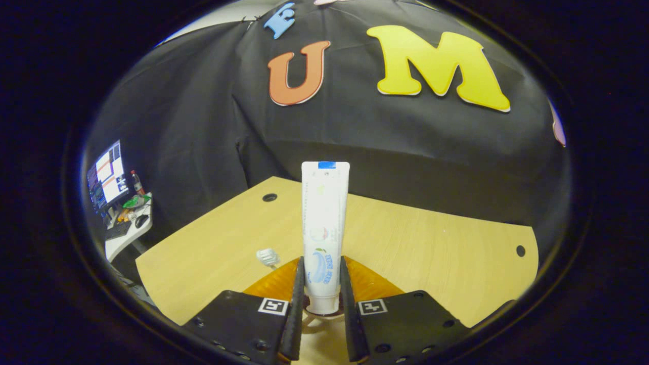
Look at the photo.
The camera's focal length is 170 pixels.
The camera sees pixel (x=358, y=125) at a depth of 44.2 centimeters.
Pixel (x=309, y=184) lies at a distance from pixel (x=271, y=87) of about 70.1 centimeters.
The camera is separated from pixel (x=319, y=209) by 10.9 centimeters.
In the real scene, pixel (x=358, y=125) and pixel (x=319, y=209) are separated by 40.2 centimeters, point to point.
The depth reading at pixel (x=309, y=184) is 11.0 centimeters.
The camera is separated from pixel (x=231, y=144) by 81.0 centimeters.
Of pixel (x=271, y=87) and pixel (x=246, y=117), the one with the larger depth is pixel (x=246, y=117).
